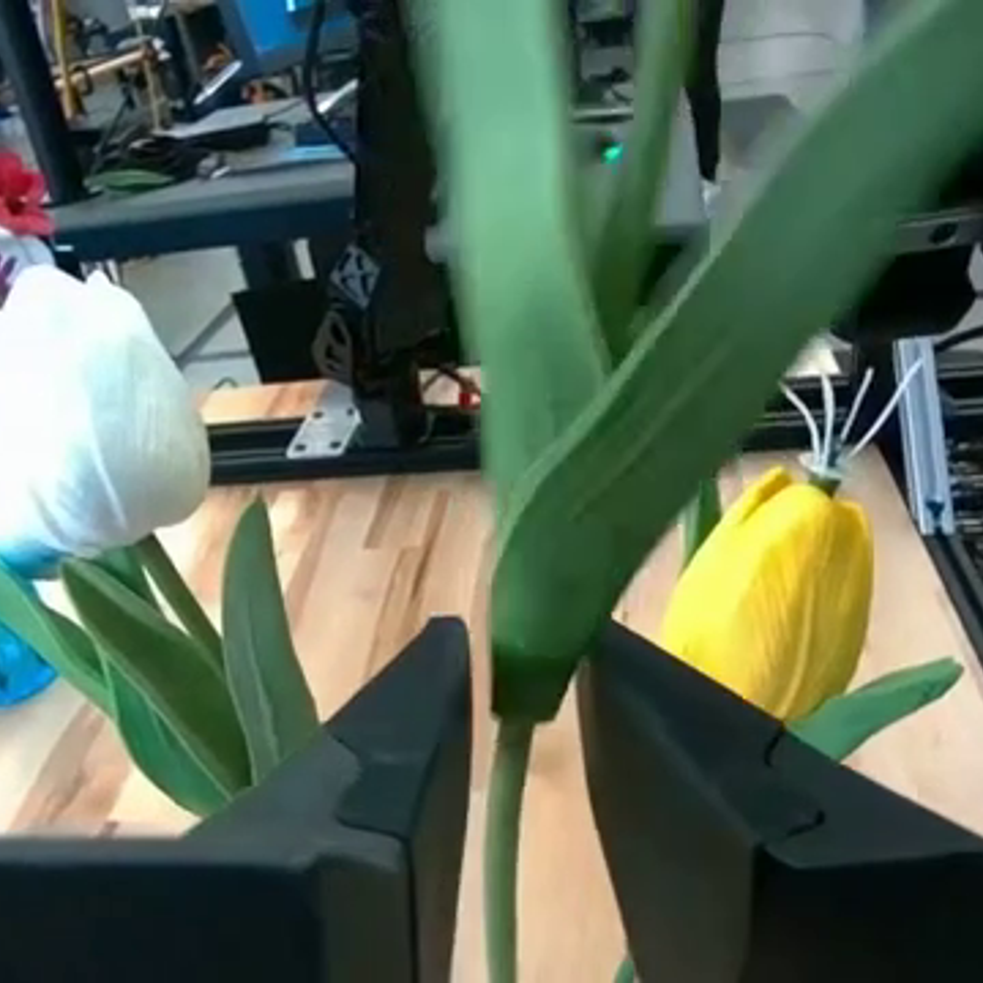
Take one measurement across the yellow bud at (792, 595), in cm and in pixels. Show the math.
Actual size ≈ 3.0 cm
Opposite edges: (707, 542), (864, 641)
Size in pixels = √((864 − 707)² + (641 − 542)²) = 186 px
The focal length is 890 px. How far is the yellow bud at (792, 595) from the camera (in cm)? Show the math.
Distance from the camera = focal length × actual size / size in pixels = 890 × 3.0 / 186 = 14.4 cm
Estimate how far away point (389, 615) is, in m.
0.562
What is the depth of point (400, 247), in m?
0.576
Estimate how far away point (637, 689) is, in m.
0.084
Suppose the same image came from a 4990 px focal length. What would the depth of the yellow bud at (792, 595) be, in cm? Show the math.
Distance from the camera = focal length × actual size / size in pixels = 4990 × 3.0 / 186 = 80.5 cm
